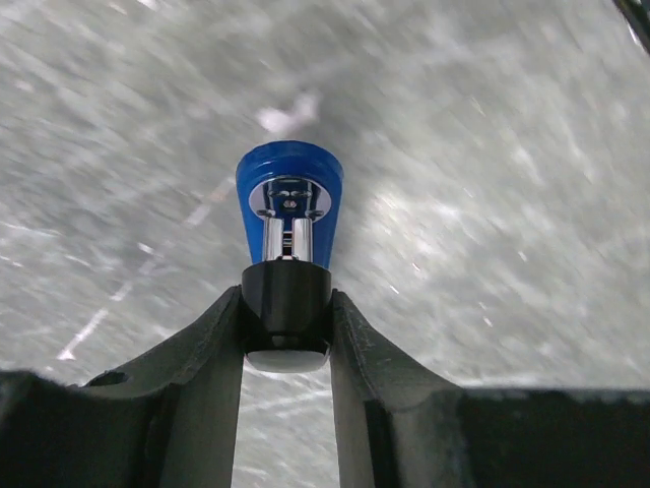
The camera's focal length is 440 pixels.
Q1. Figure out the depth difference between point x=23, y=227 and the closer point x=472, y=93
Use mm.
A1. 108

Q2. Is point x=165, y=194 nearer the camera than point x=467, y=408 is? Return a boolean.
A2. False

Q3. How far is point x=471, y=241 away from point x=165, y=194? Use mm.
A3. 170

Q4. what depth is point x=193, y=452 at
Use mm.
A4. 70

Q5. How far does point x=590, y=66 lie from the point of view of this shot? Use mm.
A5. 171

Q6. How far does the camera sit from point x=471, y=241? Use mm.
A6. 219

